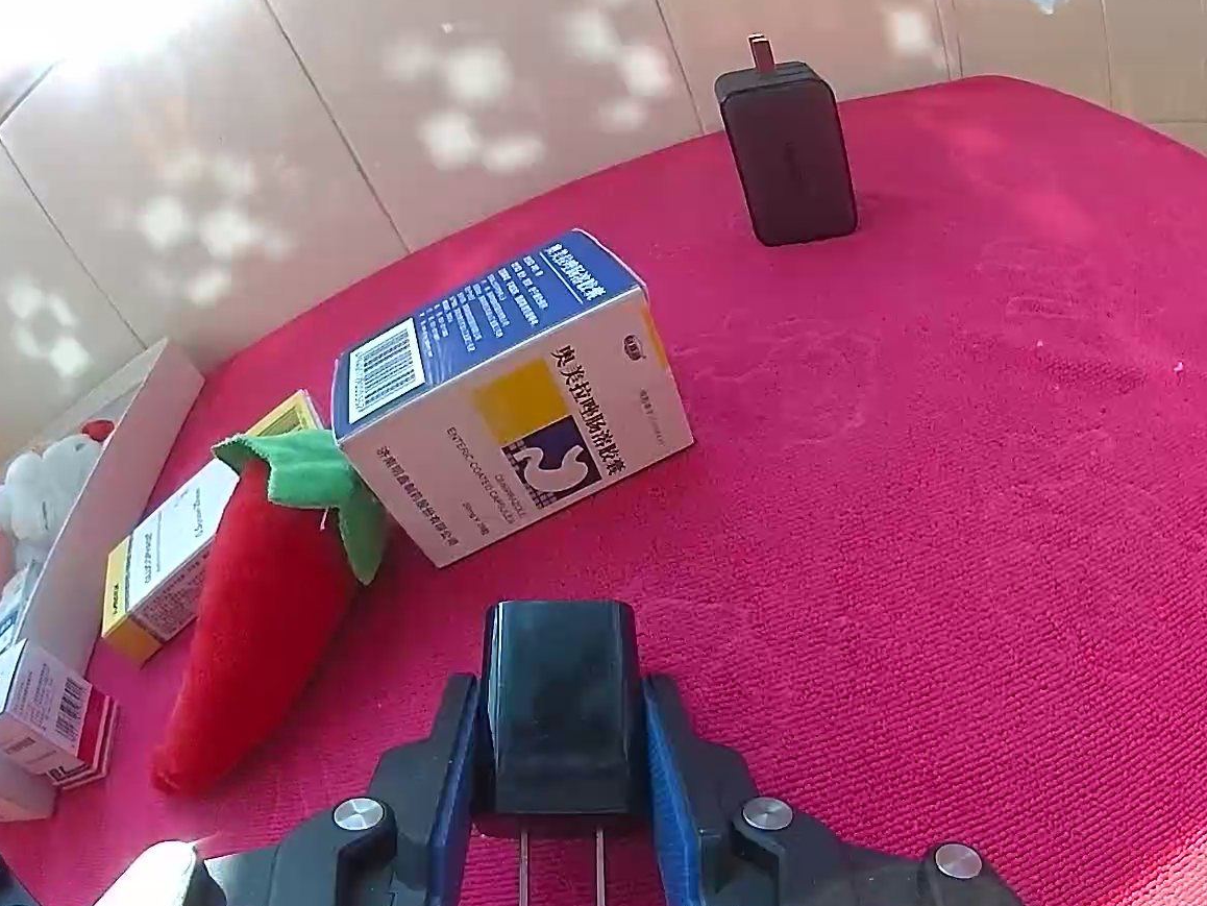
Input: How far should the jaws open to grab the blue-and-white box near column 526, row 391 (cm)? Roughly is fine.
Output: 8
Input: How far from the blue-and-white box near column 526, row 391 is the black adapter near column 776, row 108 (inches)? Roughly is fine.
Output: 6
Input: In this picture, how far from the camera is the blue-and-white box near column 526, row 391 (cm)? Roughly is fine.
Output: 15
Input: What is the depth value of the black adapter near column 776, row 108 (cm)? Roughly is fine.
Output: 17
